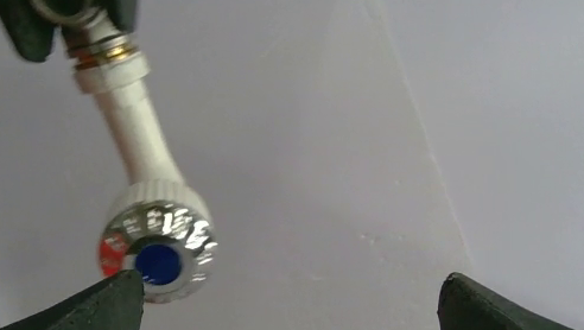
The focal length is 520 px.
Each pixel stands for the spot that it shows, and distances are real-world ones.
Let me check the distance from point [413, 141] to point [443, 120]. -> 4.7 cm
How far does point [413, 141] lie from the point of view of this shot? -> 66.1 cm
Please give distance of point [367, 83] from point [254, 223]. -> 22.7 cm
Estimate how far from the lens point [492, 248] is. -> 66.5 cm
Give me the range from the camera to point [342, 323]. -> 65.8 cm
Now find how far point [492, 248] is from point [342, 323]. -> 22.0 cm
